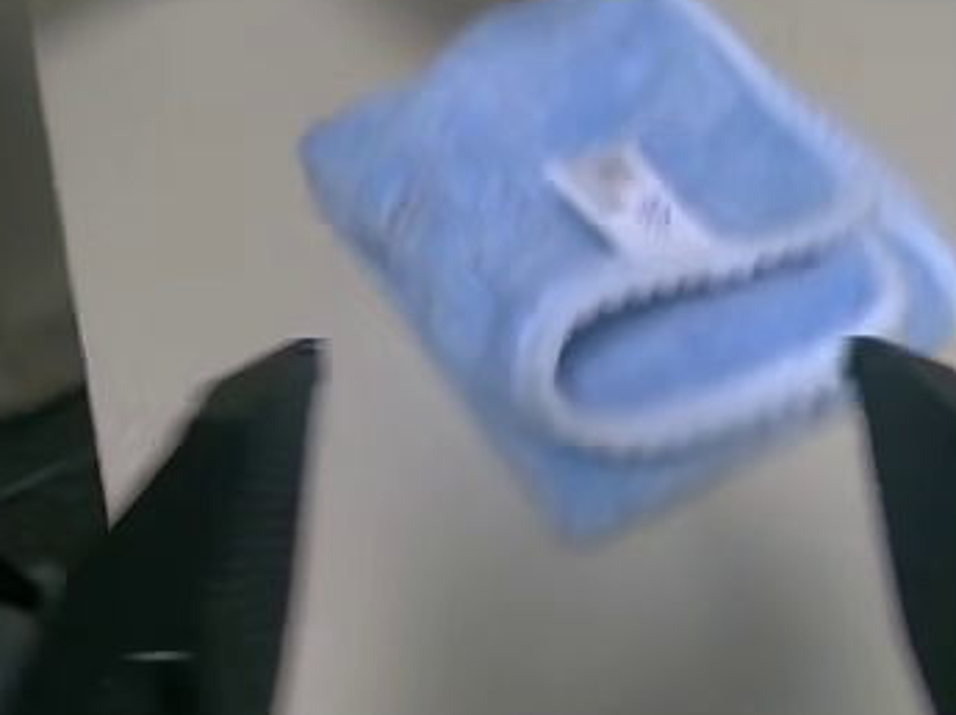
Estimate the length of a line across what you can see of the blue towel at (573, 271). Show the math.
True size ≈ 12.2 cm
Endpoints: (440, 361), (815, 110)
Size in pixels = √((815 − 440)² + (361 − 110)²) = 451 px
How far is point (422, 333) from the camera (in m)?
0.291
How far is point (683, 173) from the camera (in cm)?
28.8
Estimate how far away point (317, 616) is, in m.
0.244
